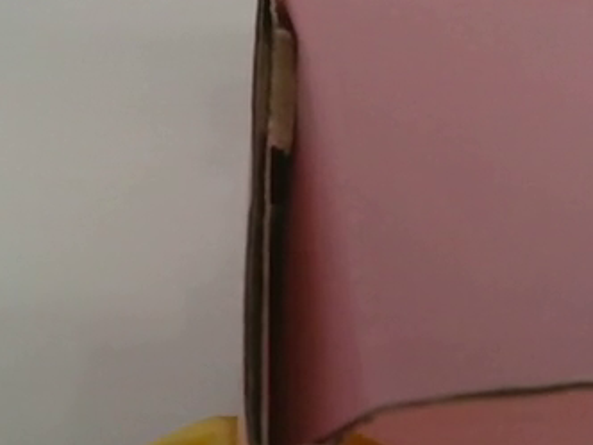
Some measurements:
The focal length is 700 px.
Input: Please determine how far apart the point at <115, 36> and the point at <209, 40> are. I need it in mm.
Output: 29
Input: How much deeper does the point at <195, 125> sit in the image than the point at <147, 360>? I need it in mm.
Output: 34
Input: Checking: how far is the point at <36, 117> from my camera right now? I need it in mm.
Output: 192
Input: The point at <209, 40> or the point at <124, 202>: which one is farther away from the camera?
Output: point at <209, 40>
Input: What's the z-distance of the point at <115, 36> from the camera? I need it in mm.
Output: 209
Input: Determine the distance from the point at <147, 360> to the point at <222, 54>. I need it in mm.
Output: 97
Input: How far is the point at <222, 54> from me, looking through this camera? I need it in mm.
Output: 211
